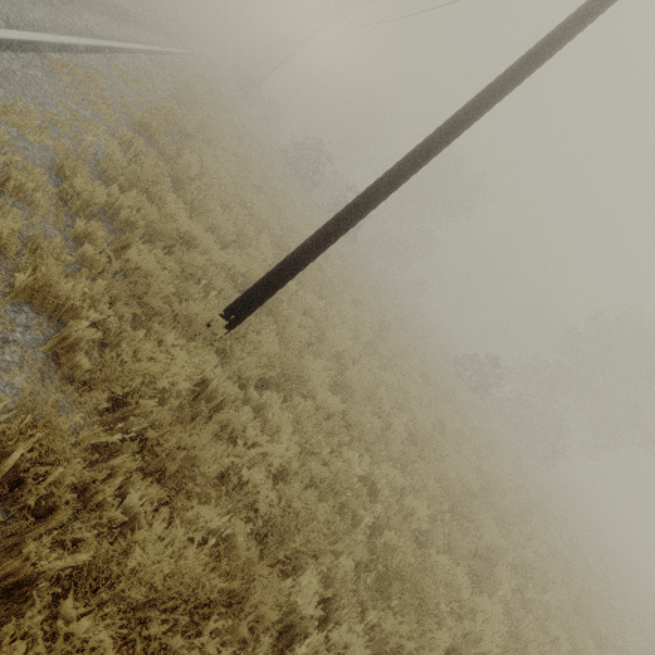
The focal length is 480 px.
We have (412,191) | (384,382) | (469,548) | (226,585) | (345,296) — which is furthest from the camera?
(412,191)

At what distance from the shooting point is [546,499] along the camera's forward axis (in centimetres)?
2047

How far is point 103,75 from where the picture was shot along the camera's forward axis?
37.0 feet

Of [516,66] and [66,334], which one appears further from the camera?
[516,66]

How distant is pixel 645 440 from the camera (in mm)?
33257

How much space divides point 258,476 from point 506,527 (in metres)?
8.60

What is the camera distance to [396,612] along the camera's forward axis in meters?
5.35

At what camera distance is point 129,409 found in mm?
4517

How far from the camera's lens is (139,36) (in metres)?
19.6

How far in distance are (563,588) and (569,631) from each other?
2.75 metres

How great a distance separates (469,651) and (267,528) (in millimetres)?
3328

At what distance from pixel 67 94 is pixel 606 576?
24.6 metres

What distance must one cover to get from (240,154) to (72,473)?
59.3 ft

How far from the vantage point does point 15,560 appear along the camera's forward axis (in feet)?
8.87

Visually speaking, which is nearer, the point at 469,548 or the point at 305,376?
the point at 305,376

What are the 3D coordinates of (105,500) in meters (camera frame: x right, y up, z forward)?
(-1.62, -1.24, 3.85)

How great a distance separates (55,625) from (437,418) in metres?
13.2

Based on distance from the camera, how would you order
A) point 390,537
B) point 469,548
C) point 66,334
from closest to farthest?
point 66,334, point 390,537, point 469,548

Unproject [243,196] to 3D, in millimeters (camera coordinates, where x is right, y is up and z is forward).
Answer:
(-2419, 3929, 13953)

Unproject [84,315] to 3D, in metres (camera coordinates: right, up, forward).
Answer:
(-2.26, 0.15, 4.71)

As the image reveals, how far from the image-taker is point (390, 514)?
23.7 feet

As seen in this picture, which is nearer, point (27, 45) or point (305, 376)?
point (305, 376)
